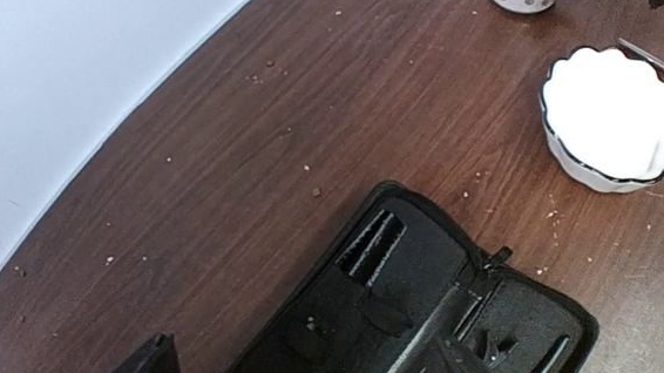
Q1. Estimate the distance from the fingertips to the black case at pixel column 401, row 284. (Unit: inches) Round it. Digits only.
A1. 8

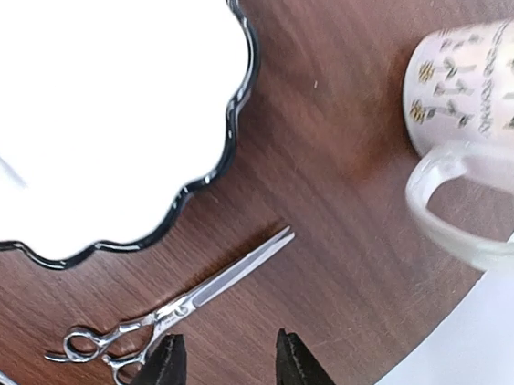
Q2. Estimate the distance from the fingertips to the slim silver scissors at pixel column 178, row 309. (Unit: inches) Round it. Digits only.
A2. 3

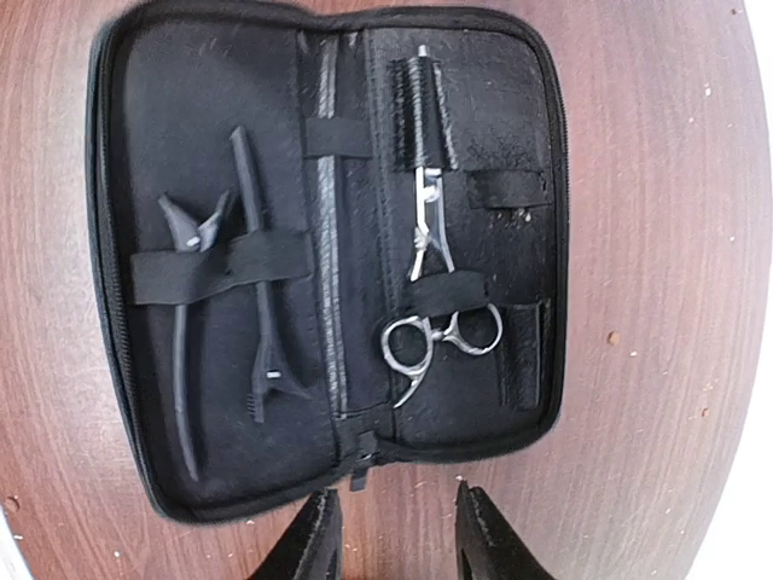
Q3. Estimate the distance from the fingertips to the case at pixel column 256, row 132. (Unit: inches) Round it. Digits only.
A3. 6

